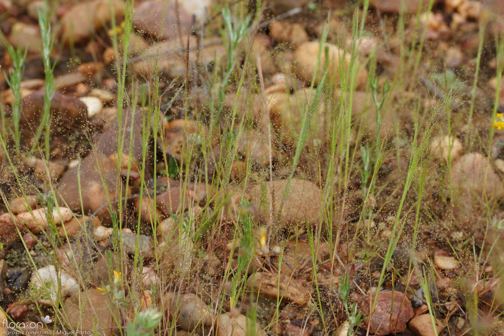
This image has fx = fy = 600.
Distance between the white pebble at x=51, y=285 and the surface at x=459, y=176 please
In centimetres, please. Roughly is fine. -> 31 cm
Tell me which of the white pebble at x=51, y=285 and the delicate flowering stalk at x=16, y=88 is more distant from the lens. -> The delicate flowering stalk
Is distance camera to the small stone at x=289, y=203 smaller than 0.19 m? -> No
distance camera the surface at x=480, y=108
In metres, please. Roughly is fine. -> 0.54 m
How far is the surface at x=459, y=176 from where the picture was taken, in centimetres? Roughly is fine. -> 47 cm
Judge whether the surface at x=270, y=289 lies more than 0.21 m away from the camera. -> Yes
